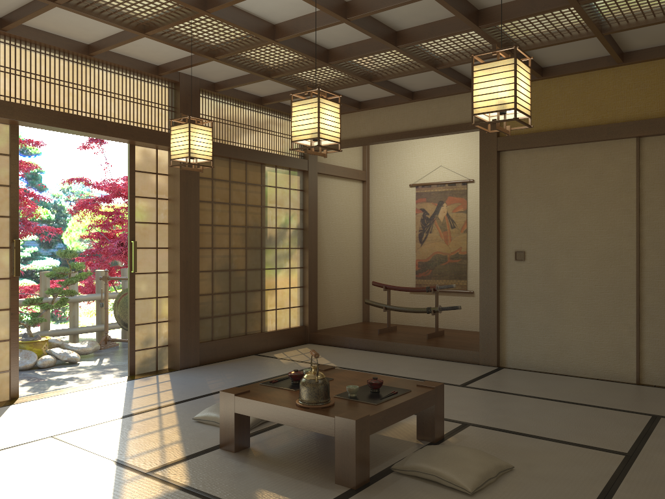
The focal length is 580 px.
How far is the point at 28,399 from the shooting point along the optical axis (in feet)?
15.3

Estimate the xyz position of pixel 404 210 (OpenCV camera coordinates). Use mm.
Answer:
(1033, -551, 8214)

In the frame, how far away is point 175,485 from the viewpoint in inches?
116

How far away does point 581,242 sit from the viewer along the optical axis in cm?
551

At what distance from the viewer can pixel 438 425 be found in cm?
362

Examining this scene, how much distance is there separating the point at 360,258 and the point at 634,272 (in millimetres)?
4018

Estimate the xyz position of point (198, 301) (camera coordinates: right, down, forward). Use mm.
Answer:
(-1393, 543, 5980)

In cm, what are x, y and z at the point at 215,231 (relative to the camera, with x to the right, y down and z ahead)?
(-128, -19, 629)

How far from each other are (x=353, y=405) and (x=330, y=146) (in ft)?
15.1

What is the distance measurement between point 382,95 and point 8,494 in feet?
17.5

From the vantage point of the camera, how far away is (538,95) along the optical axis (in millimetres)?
5751

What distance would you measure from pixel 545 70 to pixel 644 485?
13.2 feet

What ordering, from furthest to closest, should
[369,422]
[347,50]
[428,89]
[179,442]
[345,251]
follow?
[345,251] → [428,89] → [347,50] → [179,442] → [369,422]

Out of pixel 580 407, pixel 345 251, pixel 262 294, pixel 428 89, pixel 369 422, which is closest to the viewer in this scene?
pixel 369 422

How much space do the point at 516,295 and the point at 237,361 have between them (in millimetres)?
3012

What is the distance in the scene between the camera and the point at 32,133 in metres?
10.8

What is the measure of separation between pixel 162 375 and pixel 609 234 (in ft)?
14.5

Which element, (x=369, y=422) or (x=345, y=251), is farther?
(x=345, y=251)

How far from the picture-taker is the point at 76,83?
5021 millimetres

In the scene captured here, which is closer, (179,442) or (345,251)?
(179,442)

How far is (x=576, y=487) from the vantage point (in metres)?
2.92

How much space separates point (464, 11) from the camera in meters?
4.17
